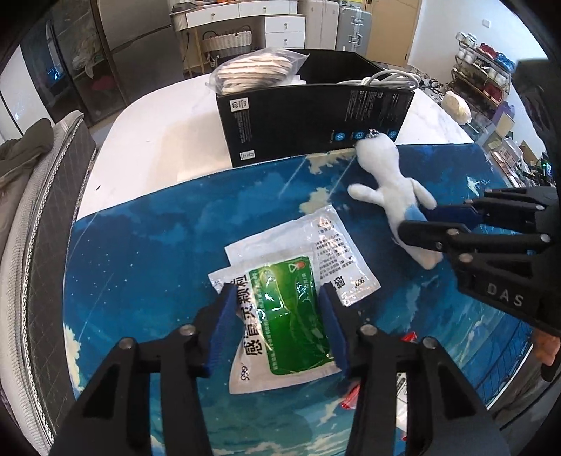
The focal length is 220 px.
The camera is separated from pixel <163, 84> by 1.231 meters.
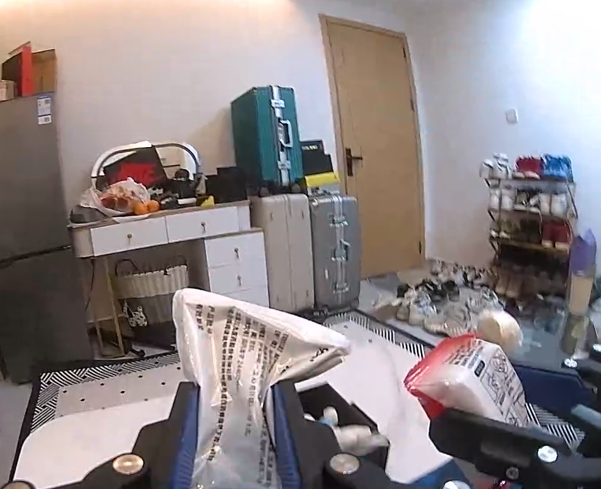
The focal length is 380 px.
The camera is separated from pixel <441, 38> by 2.786 meters.
